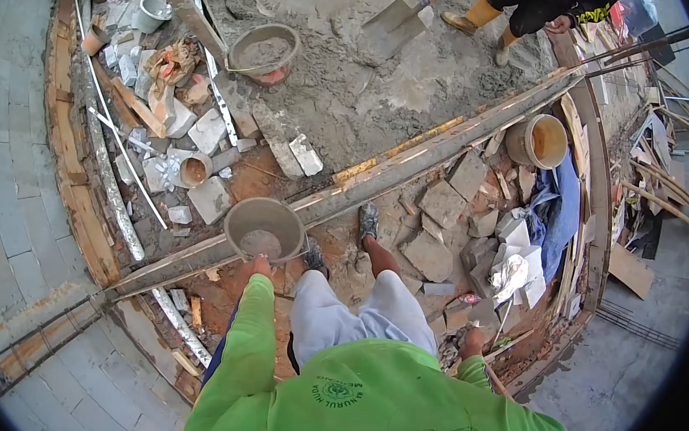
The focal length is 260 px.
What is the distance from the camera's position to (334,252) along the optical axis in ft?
4.455

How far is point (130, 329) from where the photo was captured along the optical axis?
98.7 cm

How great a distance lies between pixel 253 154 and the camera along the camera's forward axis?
122.7 centimetres

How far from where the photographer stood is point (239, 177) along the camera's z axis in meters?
1.251

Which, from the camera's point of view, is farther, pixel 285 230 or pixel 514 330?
pixel 514 330

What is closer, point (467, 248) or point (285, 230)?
point (285, 230)

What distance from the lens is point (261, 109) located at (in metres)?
1.032

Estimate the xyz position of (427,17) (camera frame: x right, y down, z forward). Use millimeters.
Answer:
(566, -1208, 1210)

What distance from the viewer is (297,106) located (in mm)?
1105

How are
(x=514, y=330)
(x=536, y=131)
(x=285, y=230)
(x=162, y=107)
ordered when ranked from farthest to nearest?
(x=514, y=330)
(x=536, y=131)
(x=162, y=107)
(x=285, y=230)

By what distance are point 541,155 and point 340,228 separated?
4.467 feet

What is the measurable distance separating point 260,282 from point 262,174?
0.823m

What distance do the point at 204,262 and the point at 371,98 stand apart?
1146 millimetres

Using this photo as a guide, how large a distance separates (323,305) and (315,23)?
1.360 m

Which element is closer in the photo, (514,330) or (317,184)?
(317,184)

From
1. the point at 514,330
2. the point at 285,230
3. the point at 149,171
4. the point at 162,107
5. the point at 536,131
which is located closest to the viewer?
the point at 285,230

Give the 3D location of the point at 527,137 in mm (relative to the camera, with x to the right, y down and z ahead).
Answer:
(993, -361, 1080)

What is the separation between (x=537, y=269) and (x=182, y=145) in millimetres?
2228

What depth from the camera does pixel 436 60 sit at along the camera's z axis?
4.156 ft

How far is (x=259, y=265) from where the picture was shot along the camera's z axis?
0.635 metres

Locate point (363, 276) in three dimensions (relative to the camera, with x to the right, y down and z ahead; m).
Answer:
(0.103, 0.329, 1.371)

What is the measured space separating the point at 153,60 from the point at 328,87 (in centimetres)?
106.5

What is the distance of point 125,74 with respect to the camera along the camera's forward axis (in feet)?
3.153
